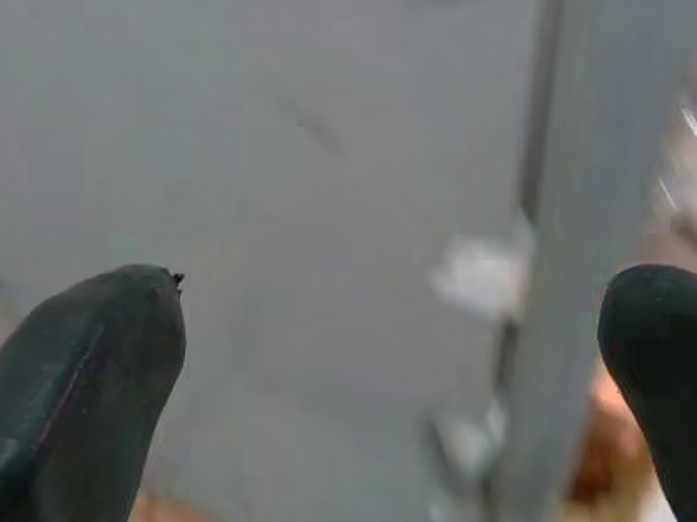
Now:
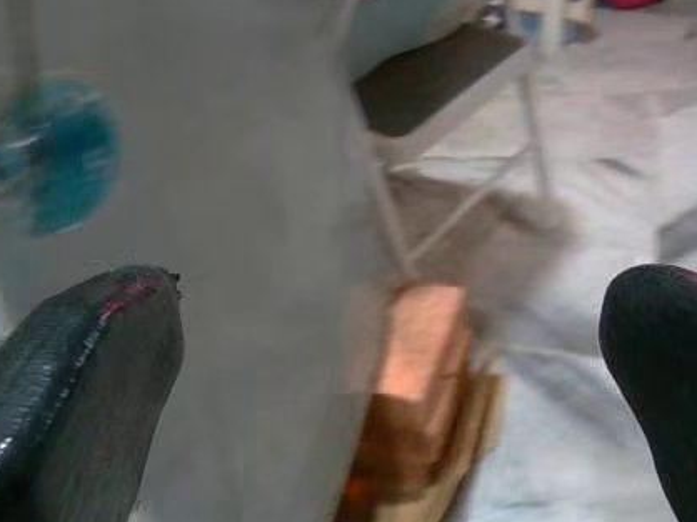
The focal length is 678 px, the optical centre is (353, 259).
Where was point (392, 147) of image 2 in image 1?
hidden
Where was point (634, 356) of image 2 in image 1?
on the gripper
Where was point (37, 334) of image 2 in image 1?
on the gripper
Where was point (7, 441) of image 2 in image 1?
on the gripper
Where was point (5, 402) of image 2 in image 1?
on the gripper
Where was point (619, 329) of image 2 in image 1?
on the gripper
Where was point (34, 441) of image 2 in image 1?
on the gripper
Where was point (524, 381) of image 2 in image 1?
out of view
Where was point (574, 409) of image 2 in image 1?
out of view
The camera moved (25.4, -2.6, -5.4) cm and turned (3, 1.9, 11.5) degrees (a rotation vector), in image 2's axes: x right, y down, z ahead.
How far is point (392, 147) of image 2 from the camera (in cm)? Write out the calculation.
Match in image 1: hidden, so can't triangulate
Estimated depth ≈ 91.5 cm
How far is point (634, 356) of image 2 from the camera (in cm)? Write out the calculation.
Match in image 1: it moves with the camera, so can't triangulate
Estimated depth ≈ 9.2 cm
